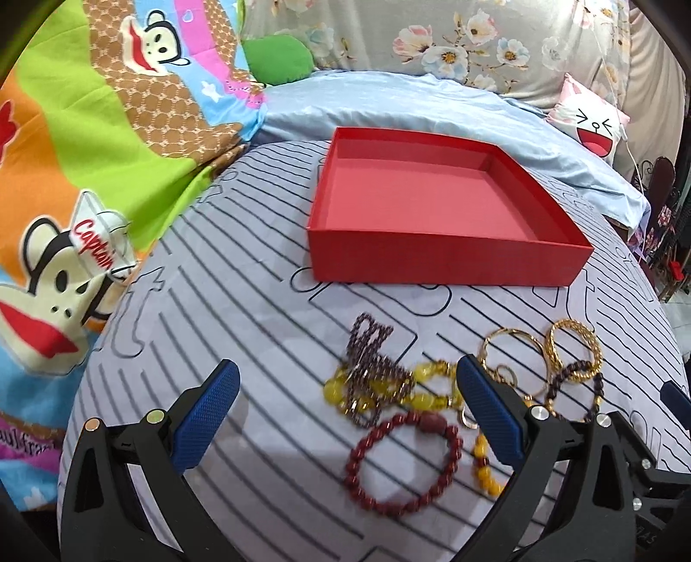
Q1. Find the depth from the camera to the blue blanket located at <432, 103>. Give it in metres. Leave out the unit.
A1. 0.560

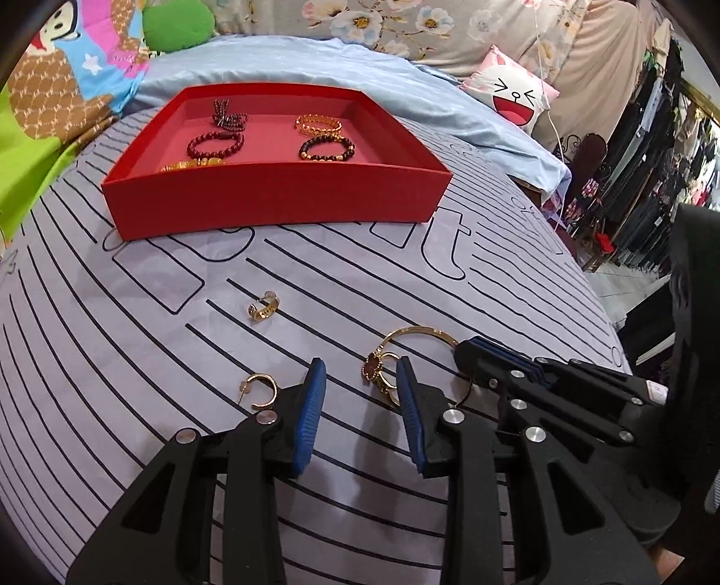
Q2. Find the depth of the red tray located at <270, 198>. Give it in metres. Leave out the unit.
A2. 0.158

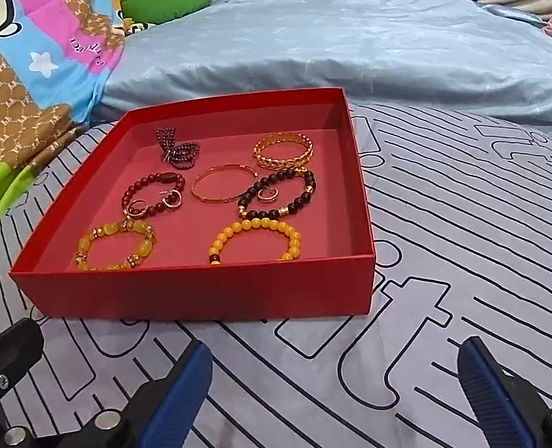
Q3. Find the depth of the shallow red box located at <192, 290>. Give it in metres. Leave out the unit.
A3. 0.192

